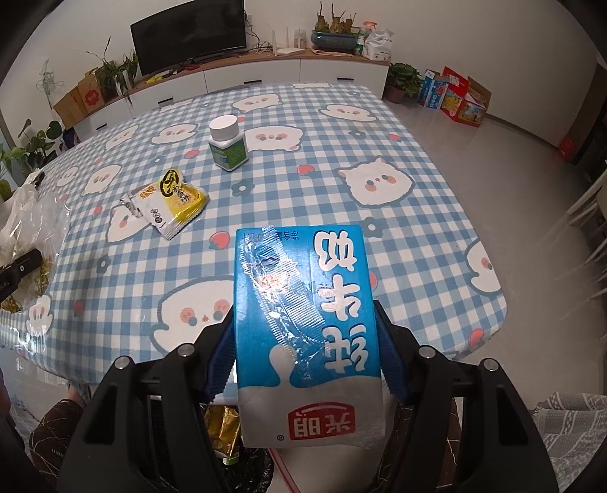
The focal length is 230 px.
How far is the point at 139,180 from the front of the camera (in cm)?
29.0

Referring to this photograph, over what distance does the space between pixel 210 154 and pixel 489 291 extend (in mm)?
431

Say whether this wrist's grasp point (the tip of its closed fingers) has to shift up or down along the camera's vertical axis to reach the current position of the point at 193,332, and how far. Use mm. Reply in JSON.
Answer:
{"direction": "down", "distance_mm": 42}

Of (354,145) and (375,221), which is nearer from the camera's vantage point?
(375,221)

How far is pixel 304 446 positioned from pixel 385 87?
1.865 meters

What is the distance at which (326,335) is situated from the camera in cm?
9.3

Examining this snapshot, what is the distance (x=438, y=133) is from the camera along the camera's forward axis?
1.289 meters

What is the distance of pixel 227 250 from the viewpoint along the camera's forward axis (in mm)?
234

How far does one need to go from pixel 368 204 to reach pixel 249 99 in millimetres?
366

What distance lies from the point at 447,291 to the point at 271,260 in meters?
0.206

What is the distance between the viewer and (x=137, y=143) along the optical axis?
35.0cm

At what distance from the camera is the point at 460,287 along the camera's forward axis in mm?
221

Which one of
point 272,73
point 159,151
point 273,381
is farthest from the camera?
point 272,73

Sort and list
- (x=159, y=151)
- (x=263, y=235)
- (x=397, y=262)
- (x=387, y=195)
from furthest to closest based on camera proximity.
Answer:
(x=159, y=151), (x=387, y=195), (x=397, y=262), (x=263, y=235)

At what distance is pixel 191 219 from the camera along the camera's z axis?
0.253m

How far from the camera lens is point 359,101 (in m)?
0.436

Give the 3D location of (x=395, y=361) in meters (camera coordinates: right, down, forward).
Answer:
(0.031, 0.042, 0.074)

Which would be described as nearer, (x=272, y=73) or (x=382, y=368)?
(x=382, y=368)

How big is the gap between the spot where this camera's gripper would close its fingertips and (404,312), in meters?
0.123

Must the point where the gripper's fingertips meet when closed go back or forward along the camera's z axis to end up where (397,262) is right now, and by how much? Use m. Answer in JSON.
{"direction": "forward", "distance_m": 0.106}

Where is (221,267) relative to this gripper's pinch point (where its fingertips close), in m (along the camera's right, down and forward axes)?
(-0.090, -0.016, 0.095)

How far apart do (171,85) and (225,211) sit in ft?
4.533

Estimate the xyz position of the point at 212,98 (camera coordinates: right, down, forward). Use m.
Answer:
(-0.228, -0.350, 0.435)

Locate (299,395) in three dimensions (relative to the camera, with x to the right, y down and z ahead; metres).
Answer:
(-0.004, 0.059, 0.080)

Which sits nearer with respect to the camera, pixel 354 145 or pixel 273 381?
pixel 273 381

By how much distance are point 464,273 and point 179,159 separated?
17.02 inches

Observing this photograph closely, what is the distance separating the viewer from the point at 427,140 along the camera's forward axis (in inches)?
47.63
